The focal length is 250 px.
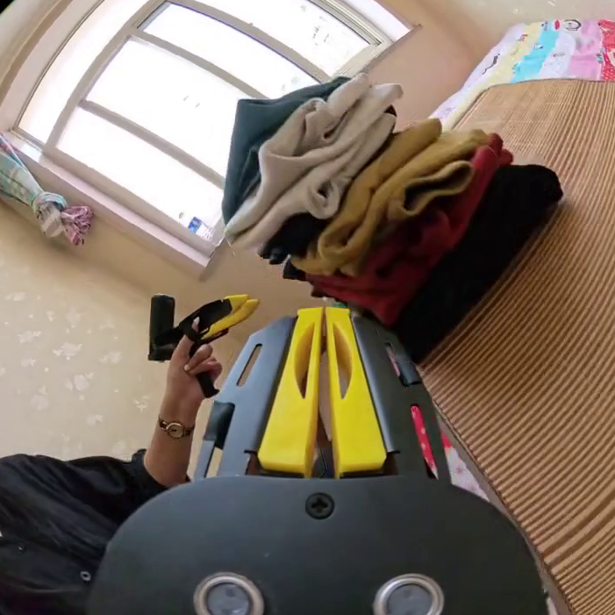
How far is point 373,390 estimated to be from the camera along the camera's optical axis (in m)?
0.075

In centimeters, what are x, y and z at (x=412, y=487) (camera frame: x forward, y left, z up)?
(4.4, -2.4, -4.1)

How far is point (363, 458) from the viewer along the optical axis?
0.058 meters

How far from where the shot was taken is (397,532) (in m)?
0.036

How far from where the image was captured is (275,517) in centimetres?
4.0

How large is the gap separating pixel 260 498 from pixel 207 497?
0.012 m

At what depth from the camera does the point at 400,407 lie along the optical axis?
6.9 centimetres

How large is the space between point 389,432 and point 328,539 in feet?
0.115

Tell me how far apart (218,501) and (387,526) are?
37 millimetres

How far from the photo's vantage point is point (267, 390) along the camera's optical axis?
0.077 metres

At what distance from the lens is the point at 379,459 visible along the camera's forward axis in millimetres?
57

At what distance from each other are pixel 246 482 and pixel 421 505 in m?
0.040

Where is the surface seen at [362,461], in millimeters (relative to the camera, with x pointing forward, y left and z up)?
(57, -15, -41)

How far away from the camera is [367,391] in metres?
0.075

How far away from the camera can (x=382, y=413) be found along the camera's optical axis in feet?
0.224

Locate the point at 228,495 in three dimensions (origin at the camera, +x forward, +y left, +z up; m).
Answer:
(0.044, 0.018, -0.042)
